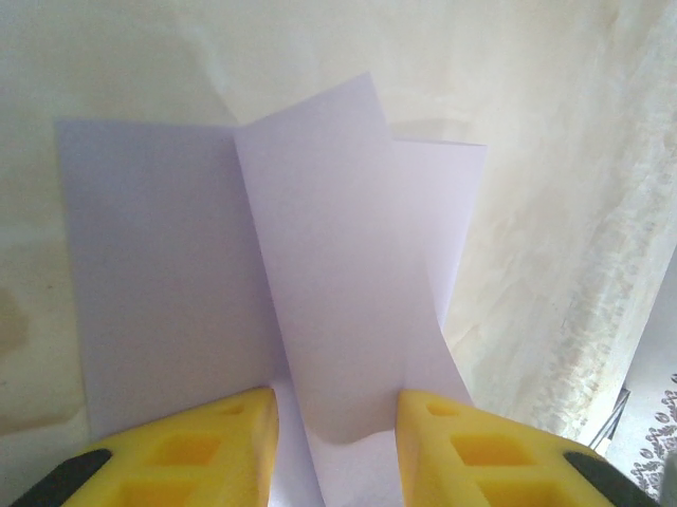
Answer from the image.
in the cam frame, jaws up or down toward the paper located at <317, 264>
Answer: up
